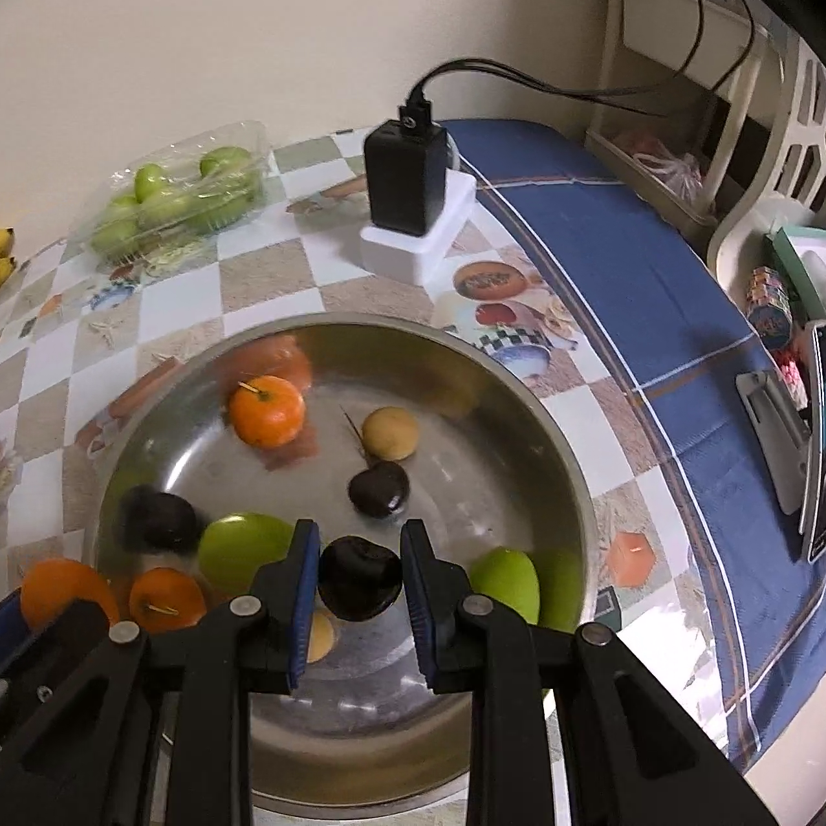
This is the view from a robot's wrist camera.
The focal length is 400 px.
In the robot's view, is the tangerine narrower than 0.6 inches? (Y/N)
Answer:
N
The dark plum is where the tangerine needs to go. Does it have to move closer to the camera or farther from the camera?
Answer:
closer
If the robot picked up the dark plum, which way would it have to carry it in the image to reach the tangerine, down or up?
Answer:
up
